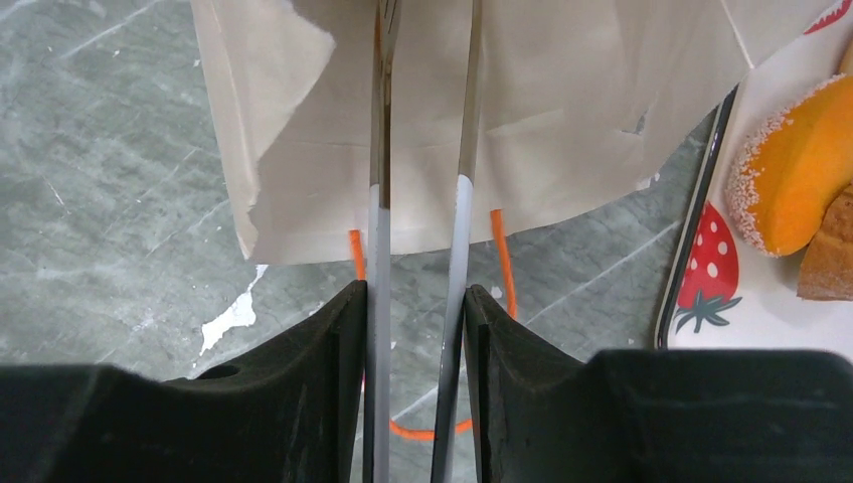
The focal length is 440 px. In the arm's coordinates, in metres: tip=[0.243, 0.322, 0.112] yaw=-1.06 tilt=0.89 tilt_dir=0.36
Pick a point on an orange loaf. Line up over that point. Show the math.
Orange loaf: pixel (792, 173)
Spot straight below the gripper: (392, 272)
Gap right in the picture: about 0.218 m
Gap up in the picture: about 0.054 m
Picture right, in the arm's axes = (cos(yaw), sin(yaw)) = (cos(-1.06), sin(-1.06)) = (0.489, -0.872)
Picture up, in the arm's axes = (-sin(yaw), cos(yaw)) = (0.872, 0.489)
Move = gap right * picture right + gap up * picture up = 0.218 * (0.489, -0.872) + 0.054 * (0.872, 0.489) = (0.154, -0.164) m
Target = tip + move = (0.243, 0.322) + (0.154, -0.164) = (0.397, 0.158) m
Length of the move = sqrt(0.154^2 + (-0.164)^2) = 0.225 m
Lined up already (within 0.02 m)? 0.225 >= 0.02, so no
